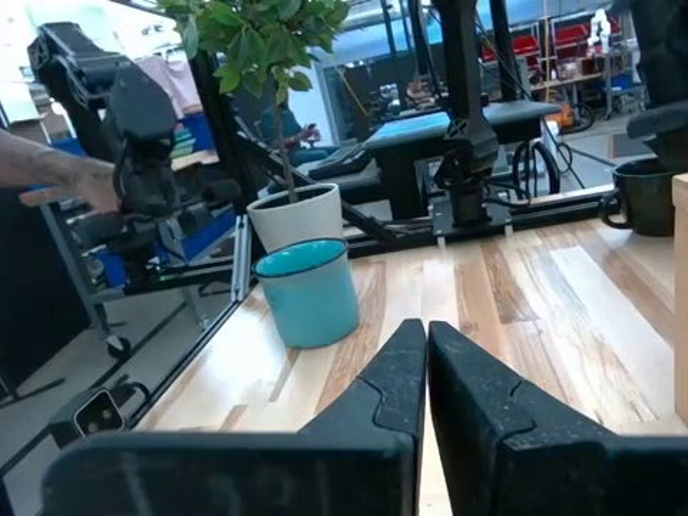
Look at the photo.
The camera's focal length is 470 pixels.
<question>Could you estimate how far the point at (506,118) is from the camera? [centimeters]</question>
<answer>Roughly 105.9cm</answer>
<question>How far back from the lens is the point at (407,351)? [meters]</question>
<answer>Roughly 0.085m</answer>
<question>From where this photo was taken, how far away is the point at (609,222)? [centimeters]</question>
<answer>Roughly 62.8cm</answer>
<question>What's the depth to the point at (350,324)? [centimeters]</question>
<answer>Roughly 54.2cm</answer>
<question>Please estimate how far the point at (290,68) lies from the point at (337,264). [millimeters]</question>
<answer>Roughly 261mm</answer>
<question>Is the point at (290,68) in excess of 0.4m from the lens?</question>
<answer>Yes</answer>
